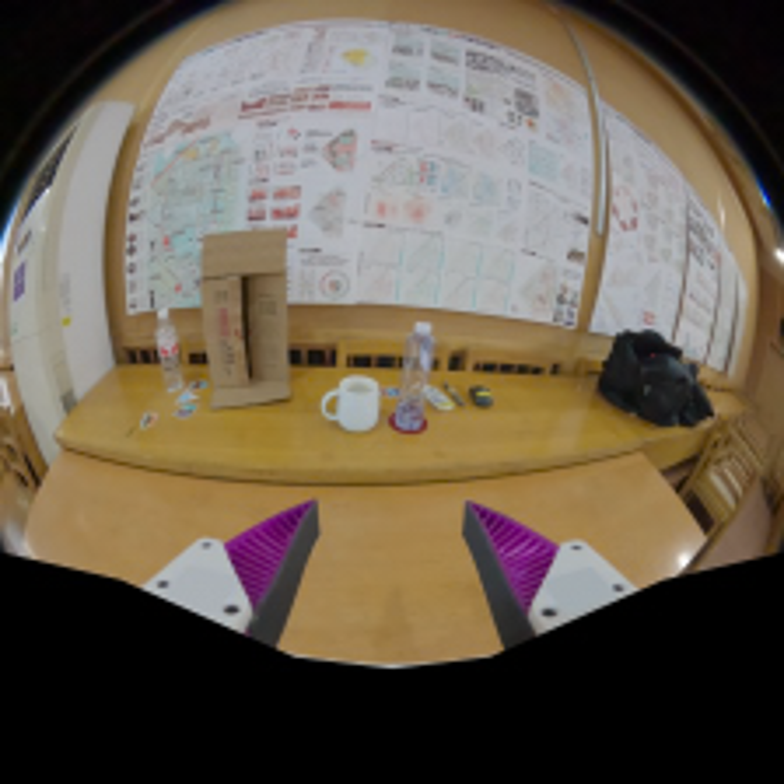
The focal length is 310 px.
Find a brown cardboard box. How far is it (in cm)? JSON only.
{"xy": [243, 274], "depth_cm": 62.0}
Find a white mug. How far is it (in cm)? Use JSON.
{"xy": [358, 397], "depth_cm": 60.7}
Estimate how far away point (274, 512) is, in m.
0.486
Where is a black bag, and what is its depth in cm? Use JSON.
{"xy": [645, 376], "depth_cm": 74.2}
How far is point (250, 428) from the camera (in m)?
0.613
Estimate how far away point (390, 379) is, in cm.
90.0
